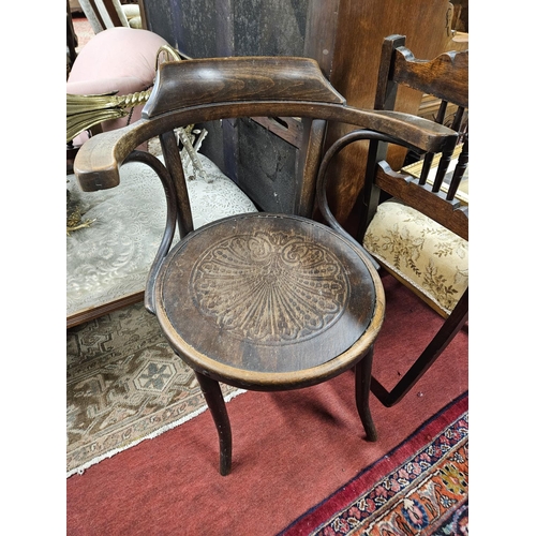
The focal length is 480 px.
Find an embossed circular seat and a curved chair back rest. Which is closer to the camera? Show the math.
Embossed circular seat: pixel (268, 308), depth ≈ 75.0 cm
Curved chair back rest: pixel (238, 99), depth ≈ 83.6 cm
Comparison: 75.0 < 83.6
Answer: embossed circular seat
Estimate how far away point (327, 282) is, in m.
0.787
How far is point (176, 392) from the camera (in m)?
1.060
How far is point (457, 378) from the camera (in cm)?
108.9
